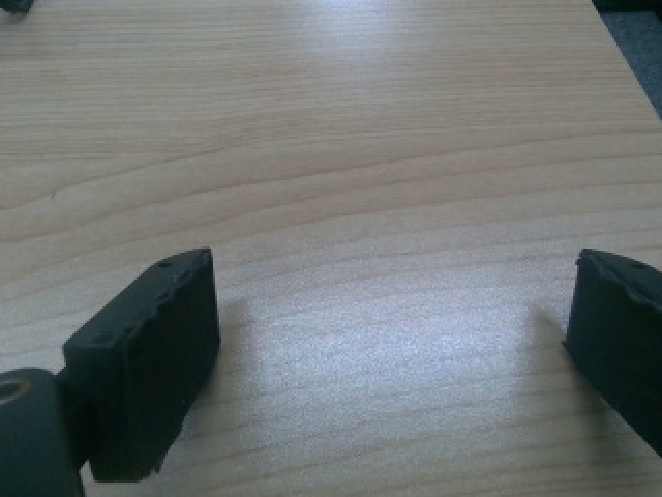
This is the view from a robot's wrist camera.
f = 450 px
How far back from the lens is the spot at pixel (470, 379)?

approx. 11.1 cm

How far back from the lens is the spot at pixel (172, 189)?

approx. 14.4 cm

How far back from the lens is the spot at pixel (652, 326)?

approx. 6.8 cm

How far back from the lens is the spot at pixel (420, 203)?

approx. 13.7 cm

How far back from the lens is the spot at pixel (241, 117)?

approx. 15.8 cm

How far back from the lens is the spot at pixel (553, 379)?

approx. 10.9 cm

